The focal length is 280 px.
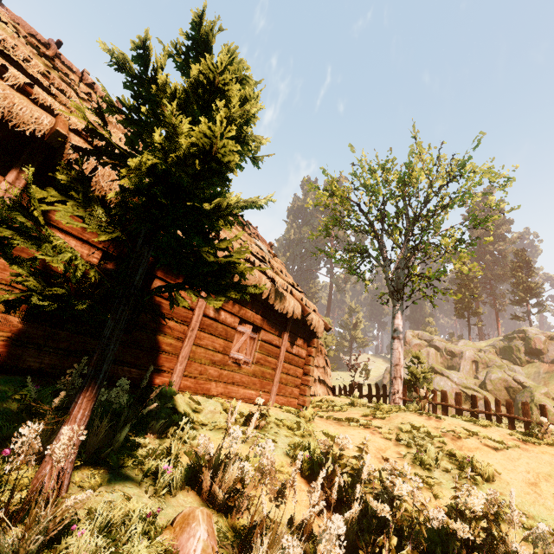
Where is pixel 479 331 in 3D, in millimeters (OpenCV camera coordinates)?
(42938, 11677, 58844)

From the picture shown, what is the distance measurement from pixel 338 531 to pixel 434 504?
13.8 ft

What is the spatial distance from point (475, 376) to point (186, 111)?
149 feet

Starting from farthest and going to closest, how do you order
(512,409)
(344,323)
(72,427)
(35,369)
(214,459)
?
(344,323)
(512,409)
(35,369)
(214,459)
(72,427)

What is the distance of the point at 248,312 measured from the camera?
8.38m

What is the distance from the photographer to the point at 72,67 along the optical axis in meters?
7.83

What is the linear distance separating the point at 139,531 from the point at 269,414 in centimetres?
454

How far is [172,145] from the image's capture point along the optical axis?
2361mm

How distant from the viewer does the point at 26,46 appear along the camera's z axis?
586cm

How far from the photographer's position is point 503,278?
59.7 metres

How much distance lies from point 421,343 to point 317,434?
4630 cm

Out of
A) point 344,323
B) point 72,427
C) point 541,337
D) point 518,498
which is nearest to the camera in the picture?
point 72,427

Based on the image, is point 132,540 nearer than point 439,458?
Yes

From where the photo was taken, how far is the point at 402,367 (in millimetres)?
14367

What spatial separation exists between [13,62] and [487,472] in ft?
38.9

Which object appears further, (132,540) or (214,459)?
(214,459)

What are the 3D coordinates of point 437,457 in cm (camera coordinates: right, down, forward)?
(364, 409, 628)

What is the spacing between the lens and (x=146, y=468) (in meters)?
3.26

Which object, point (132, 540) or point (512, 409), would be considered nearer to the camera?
point (132, 540)

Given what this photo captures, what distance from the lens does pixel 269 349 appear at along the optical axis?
9.21 metres

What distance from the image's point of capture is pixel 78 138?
4.93 metres

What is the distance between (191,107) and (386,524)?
5.64 meters

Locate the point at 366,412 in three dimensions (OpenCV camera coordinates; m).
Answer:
(2.92, 4.41, 9.02)
